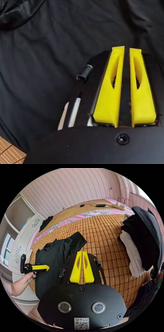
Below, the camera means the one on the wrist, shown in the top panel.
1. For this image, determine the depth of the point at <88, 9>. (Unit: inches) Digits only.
7.4
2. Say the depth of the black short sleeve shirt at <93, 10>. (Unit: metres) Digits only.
0.186
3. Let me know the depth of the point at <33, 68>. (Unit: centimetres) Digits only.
22.4
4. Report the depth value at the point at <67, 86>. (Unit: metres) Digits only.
0.215
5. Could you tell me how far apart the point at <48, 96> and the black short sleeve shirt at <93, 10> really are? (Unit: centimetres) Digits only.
17.7
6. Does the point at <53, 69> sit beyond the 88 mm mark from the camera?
Yes
